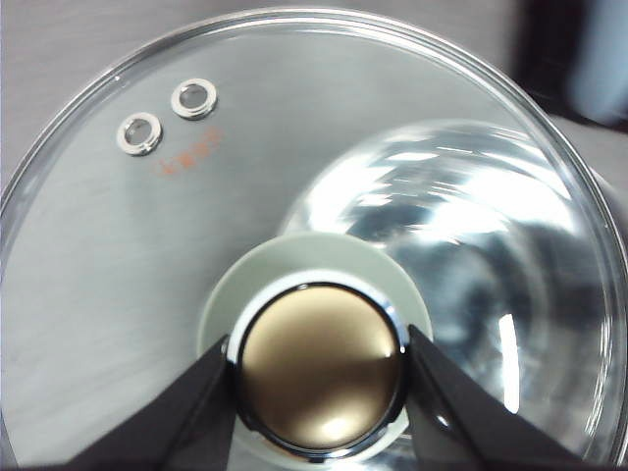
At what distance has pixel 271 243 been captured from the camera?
4.11 inches

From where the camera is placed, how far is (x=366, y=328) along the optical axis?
107 mm

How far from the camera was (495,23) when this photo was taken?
455 millimetres

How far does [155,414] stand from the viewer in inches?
3.36

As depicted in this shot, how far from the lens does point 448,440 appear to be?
8.7 centimetres

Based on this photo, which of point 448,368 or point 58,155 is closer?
point 448,368

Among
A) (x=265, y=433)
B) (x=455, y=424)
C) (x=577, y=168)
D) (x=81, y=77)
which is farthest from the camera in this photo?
(x=81, y=77)

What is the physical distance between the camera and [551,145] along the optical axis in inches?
4.97

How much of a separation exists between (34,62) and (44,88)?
29 millimetres

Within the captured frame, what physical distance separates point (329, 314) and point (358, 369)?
1.4 cm

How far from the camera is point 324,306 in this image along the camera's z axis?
0.107 meters

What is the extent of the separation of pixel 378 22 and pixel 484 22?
0.396m

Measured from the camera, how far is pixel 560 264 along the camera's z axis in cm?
13.6

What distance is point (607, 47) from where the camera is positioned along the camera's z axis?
301 millimetres

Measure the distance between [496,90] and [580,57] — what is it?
10.77 inches

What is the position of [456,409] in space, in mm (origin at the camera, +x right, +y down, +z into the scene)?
(25, 33, 85)

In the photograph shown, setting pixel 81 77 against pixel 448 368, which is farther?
pixel 81 77

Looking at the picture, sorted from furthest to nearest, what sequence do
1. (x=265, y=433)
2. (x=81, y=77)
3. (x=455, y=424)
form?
1. (x=81, y=77)
2. (x=265, y=433)
3. (x=455, y=424)

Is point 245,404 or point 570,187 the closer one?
point 245,404

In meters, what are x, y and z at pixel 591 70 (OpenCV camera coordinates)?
(0.192, -0.120, 0.325)

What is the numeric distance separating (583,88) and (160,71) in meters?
0.332

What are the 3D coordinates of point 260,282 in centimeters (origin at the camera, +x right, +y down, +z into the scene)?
(-1.7, 1.2, 11.5)

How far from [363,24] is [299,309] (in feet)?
0.263
